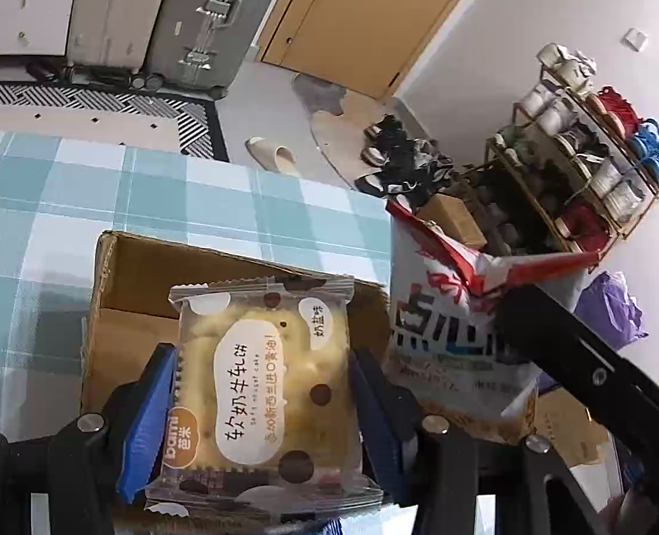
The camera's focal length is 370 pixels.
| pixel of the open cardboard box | (131, 290) |
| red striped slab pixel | Not in the image. |
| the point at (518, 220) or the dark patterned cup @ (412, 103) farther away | Not in this picture. |
